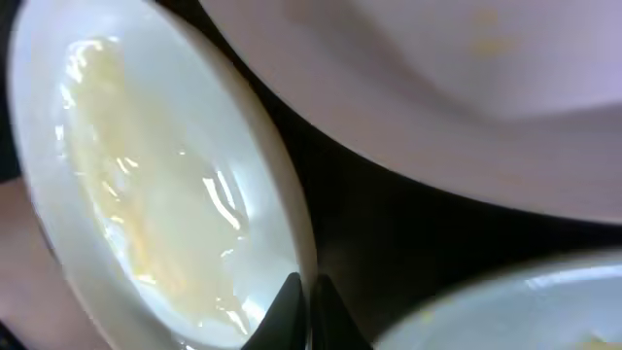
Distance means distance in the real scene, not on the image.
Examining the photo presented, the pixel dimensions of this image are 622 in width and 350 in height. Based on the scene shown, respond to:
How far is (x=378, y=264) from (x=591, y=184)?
0.060 metres

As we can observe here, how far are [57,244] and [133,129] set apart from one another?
79 mm

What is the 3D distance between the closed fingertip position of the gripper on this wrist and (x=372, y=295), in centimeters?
2.7

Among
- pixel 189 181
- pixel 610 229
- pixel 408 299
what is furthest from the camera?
pixel 189 181

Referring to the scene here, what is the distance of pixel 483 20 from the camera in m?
0.070

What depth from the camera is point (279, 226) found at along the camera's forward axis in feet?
0.366

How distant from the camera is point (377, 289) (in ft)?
0.351

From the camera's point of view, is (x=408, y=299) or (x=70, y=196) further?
(x=70, y=196)

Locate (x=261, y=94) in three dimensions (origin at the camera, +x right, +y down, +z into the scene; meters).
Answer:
(-0.016, -0.027, 0.108)

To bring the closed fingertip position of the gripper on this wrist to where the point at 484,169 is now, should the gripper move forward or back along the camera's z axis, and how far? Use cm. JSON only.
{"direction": "back", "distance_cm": 2.0}

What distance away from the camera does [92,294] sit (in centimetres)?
16.1

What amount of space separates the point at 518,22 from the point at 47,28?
16.4 cm

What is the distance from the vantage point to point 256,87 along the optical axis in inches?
4.28

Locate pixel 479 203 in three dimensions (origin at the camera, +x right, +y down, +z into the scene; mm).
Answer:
(47, 8, 85)

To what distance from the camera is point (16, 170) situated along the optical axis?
23.5cm

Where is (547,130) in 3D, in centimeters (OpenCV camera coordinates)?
(5.4, -1.0, 7.1)

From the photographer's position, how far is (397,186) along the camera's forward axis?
95 millimetres

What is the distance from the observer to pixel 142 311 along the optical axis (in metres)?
0.160

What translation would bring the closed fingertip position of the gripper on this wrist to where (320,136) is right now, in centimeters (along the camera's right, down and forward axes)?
(0.4, -4.7, 0.8)

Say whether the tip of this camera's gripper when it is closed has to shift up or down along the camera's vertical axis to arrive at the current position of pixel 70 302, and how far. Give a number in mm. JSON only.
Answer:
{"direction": "down", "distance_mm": 75}

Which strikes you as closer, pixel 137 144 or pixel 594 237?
pixel 594 237

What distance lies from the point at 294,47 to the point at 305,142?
30 millimetres

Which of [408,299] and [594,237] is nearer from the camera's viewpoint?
[594,237]

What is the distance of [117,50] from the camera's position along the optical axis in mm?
124

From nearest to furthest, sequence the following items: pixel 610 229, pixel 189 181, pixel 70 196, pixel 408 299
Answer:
pixel 610 229 → pixel 408 299 → pixel 189 181 → pixel 70 196

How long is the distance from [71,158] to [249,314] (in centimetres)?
12.0
